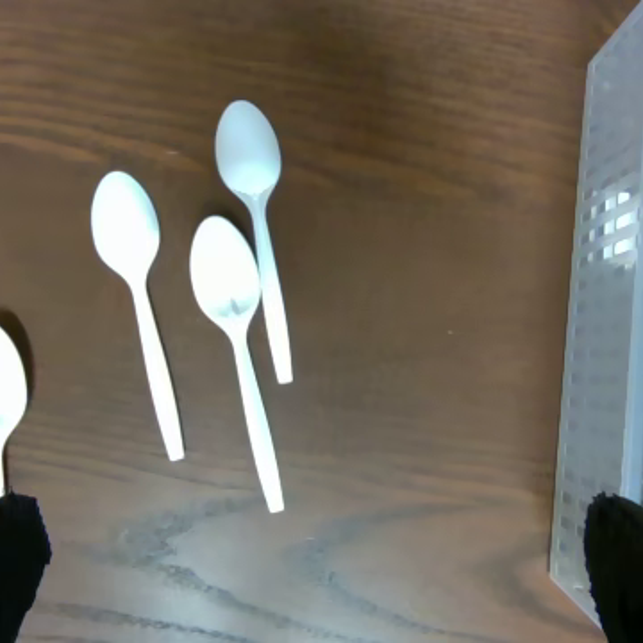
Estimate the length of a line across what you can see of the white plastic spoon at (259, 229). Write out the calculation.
Physical span ~ 16.9 cm
Endpoints: (238, 100), (285, 382)
Span in pixels = sqrt((285 - 238)**2 + (382 - 100)**2) = 286 px
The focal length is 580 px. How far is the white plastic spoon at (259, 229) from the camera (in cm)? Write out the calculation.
Distance from the camera = focal length * physical span / span in pixels = 580 * 16.9 / 286 = 34.3 cm
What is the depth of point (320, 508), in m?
0.33
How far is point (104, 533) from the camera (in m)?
0.32
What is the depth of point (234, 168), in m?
0.34
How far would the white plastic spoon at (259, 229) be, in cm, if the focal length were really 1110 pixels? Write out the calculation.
Distance from the camera = focal length * physical span / span in pixels = 1110 * 16.9 / 286 = 65.6 cm
